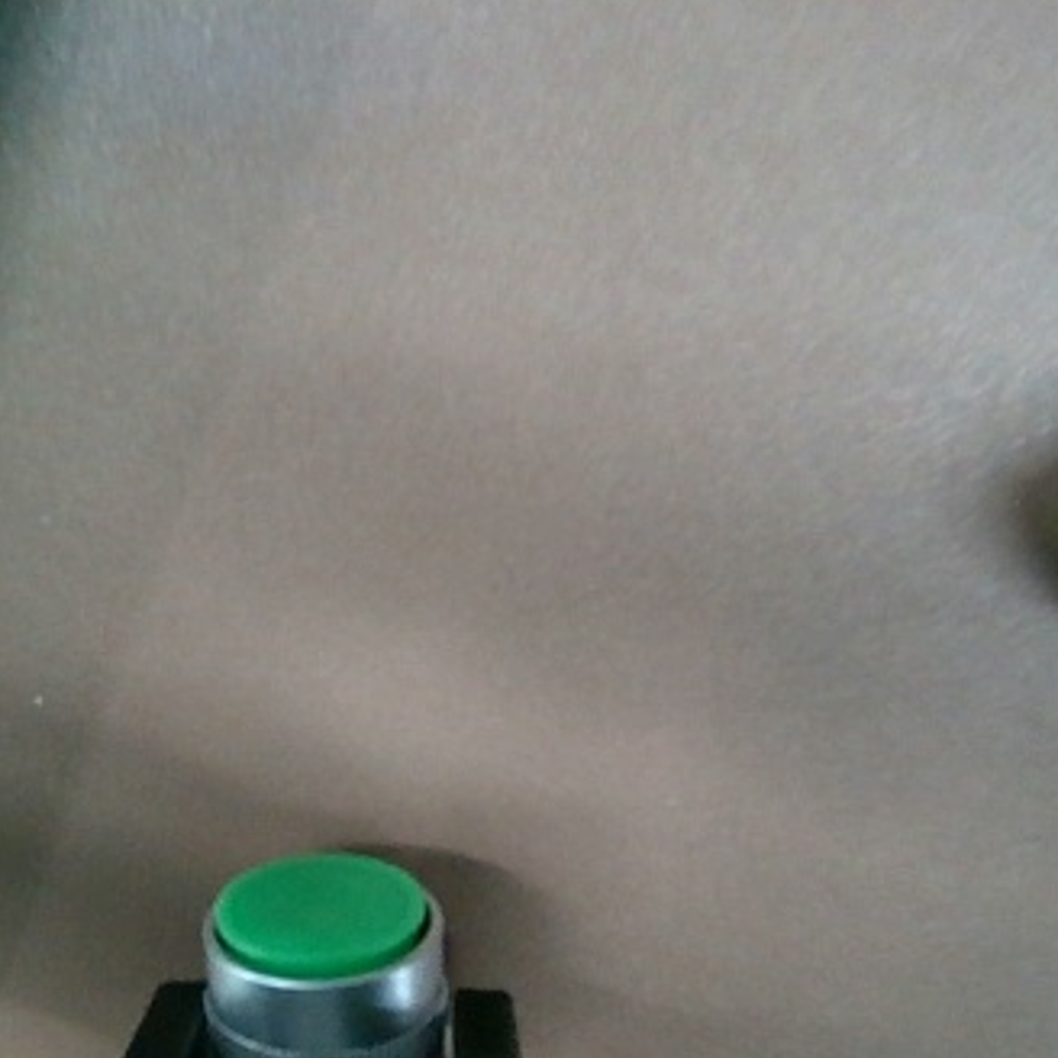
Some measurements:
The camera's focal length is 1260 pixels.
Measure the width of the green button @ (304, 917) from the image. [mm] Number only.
24

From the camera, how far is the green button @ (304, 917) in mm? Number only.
142

